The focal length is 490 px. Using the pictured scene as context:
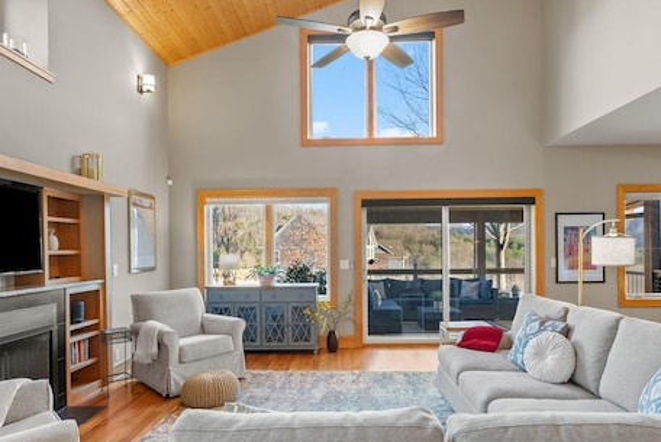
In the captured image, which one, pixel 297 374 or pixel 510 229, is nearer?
pixel 297 374

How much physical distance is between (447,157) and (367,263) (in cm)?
170

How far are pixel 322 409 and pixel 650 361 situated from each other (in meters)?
2.24

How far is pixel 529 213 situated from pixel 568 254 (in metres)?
0.69

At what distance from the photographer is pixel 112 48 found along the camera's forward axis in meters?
4.91

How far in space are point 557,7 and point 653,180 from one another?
2.44 metres

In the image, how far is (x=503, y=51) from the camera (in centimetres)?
628

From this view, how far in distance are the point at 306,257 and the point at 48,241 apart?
317 centimetres

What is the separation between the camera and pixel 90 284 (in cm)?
408

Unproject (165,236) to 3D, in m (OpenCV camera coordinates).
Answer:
(-2.12, 0.21, 6.22)

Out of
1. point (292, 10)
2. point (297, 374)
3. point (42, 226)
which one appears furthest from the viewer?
point (292, 10)

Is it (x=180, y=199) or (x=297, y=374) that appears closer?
(x=297, y=374)

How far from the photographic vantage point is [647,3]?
154 inches

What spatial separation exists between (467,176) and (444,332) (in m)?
2.58

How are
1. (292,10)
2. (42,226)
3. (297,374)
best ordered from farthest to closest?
(292,10), (297,374), (42,226)

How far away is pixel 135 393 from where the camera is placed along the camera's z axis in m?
4.13

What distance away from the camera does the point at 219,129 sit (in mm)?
6380

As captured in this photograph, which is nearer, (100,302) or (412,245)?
(100,302)

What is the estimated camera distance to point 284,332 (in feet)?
18.8

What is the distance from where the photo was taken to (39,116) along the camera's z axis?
3.78 meters

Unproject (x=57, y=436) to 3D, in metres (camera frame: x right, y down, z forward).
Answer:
(-0.77, 0.61, 1.34)

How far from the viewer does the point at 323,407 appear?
3772 mm

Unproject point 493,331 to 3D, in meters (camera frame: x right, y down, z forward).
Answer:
(1.30, 0.88, 3.87)
